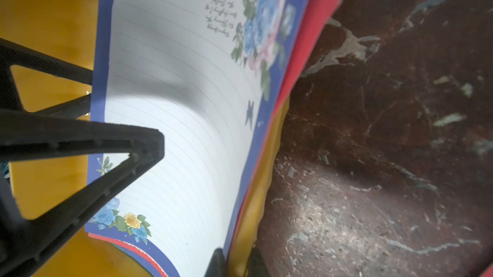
> Find the left/right offset of the top blue floral sheet at column 172, row 80 relative to the tips of the gripper. Answer in cm.
Just about 4.3 cm to the left.
> How far forward, along the gripper's axis, is the top blue floral sheet at column 172, row 80 from the tips of the jaws (cm)?
8.2 cm ahead.
> Measure how far the top blue floral sheet at column 172, row 80 sits above or below the gripper's centerline in the wrist view. Answer in cm.
Move 5.4 cm up.
